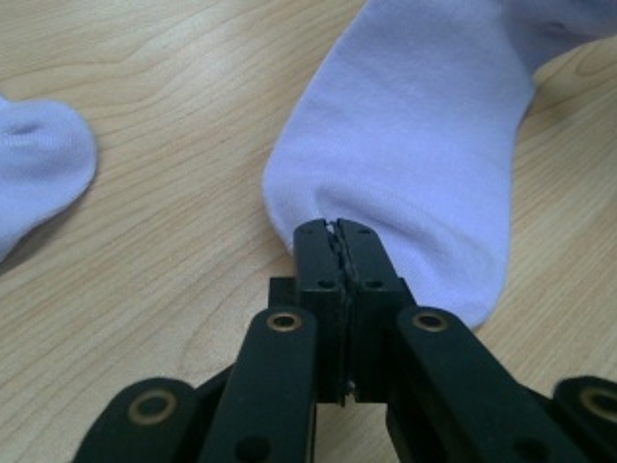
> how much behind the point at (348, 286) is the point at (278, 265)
4.3 centimeters
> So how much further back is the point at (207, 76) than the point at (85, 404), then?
6.7 centimeters
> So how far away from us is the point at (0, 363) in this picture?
10.2 centimeters
